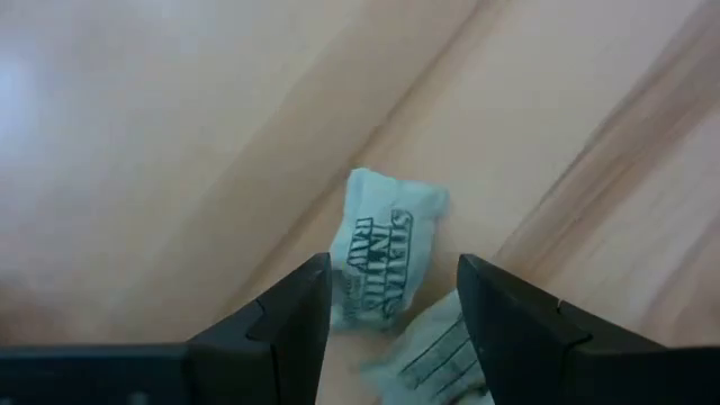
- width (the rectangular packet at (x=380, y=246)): 0.030 metres
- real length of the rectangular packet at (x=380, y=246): 0.048 metres
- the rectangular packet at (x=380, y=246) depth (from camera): 0.110 metres
